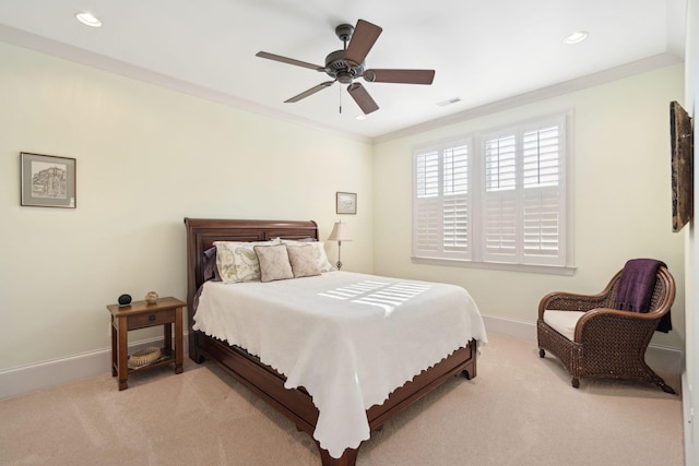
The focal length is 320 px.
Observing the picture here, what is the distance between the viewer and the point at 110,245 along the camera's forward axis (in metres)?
3.03

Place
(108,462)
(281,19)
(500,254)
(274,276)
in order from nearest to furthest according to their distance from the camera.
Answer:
(108,462) → (281,19) → (274,276) → (500,254)

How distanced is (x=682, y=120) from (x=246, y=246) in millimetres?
3417

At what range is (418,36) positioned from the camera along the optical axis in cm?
264

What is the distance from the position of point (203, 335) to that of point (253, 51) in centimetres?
270

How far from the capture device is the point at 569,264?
349 cm

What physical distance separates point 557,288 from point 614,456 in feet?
6.64

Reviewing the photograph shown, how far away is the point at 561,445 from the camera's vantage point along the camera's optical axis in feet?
6.41

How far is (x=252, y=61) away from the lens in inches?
118

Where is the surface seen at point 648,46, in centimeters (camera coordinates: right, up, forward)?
(259, 162, 279)

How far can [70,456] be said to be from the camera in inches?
74.1

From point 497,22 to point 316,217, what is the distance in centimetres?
312

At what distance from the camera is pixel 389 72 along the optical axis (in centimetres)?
240

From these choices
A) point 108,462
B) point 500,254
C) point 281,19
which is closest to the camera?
point 108,462

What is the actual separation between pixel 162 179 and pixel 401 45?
2662 millimetres

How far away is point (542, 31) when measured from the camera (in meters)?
2.56

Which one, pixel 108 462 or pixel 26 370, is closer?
pixel 108 462

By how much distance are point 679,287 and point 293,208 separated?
13.6 ft

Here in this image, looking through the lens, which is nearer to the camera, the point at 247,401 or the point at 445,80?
the point at 247,401

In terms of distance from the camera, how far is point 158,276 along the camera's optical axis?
3.33m

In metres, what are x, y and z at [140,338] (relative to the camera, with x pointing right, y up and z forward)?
(-2.08, -1.06, 3.21)

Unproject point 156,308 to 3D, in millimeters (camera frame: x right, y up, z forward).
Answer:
(-1695, -662, 2830)

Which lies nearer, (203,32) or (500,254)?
(203,32)
